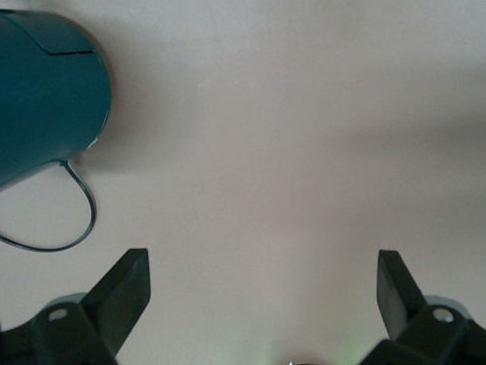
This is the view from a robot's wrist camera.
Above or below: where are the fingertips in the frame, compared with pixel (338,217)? below
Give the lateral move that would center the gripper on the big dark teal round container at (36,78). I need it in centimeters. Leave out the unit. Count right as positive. -28.1
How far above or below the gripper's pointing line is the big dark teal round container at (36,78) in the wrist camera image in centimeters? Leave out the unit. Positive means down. -9.5
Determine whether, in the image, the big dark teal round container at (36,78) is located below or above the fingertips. above
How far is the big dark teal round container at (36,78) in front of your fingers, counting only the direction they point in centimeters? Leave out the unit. 29.0
